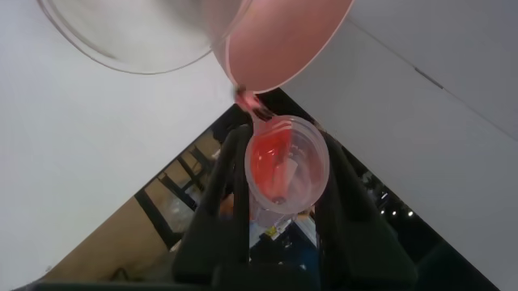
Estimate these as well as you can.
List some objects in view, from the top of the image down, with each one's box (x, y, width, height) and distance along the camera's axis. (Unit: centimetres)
- clear glass bowl: [38, 0, 214, 74]; 20.7 cm
- pink cup: [214, 0, 139, 93]; 27.7 cm

